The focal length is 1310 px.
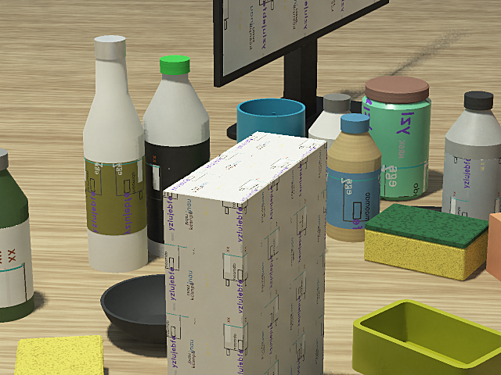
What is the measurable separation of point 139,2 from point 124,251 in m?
1.382

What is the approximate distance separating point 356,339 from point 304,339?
0.098 metres

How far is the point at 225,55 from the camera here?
151.3cm

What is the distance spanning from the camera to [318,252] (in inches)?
39.66

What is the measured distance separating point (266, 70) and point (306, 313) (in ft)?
3.654

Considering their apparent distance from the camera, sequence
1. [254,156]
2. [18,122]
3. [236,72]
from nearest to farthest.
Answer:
[254,156] < [236,72] < [18,122]

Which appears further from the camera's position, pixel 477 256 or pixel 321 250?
pixel 477 256

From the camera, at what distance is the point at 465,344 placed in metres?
1.101

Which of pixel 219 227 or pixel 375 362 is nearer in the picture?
pixel 219 227

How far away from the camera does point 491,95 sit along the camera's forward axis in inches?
53.47

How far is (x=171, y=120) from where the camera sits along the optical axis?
1.292 metres

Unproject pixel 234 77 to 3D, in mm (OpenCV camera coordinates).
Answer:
(-19, -130, 1544)

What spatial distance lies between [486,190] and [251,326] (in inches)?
20.77

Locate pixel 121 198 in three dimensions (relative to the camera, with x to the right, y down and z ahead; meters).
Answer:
(-0.126, 0.010, 1.277)

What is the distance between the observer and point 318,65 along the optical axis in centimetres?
211.3

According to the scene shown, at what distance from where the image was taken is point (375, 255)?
132.1 centimetres

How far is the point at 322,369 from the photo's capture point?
3.455 feet

